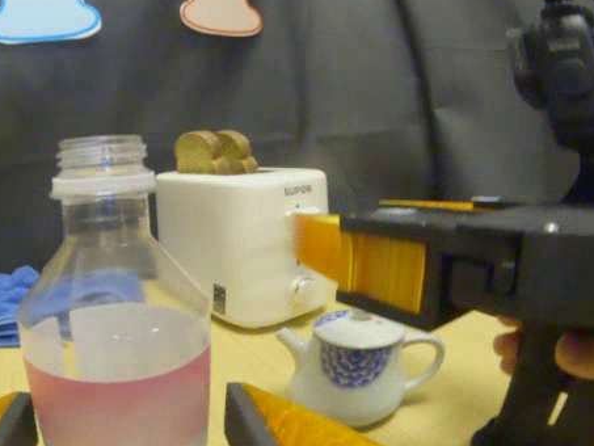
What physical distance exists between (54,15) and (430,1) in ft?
2.14

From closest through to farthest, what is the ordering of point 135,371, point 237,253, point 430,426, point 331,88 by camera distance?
point 135,371
point 430,426
point 237,253
point 331,88

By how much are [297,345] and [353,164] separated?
1.433 feet

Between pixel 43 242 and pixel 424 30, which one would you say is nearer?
pixel 43 242

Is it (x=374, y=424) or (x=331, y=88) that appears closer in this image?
(x=374, y=424)

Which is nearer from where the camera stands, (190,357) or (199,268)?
(190,357)

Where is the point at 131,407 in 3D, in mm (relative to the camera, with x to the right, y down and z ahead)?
(-43, 62, 104)

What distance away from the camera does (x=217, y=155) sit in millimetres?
448

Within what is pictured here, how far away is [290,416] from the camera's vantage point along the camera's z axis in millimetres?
126

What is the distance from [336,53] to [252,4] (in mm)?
159

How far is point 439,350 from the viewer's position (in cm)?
28.6

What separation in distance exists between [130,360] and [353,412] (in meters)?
0.20

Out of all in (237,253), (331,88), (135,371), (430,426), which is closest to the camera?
(135,371)

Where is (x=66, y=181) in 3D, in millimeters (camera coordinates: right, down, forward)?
(-64, -14, 104)

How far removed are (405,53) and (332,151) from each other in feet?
0.96

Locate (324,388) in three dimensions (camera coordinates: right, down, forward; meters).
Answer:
(0.027, 0.121, 0.262)

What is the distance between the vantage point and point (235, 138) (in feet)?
1.52

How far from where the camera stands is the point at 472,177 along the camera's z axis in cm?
66.0

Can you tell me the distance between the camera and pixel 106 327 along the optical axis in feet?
0.33

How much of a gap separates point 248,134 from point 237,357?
0.35m

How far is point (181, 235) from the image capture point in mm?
472

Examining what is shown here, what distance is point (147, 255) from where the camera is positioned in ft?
0.38

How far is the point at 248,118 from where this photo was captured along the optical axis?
0.58m
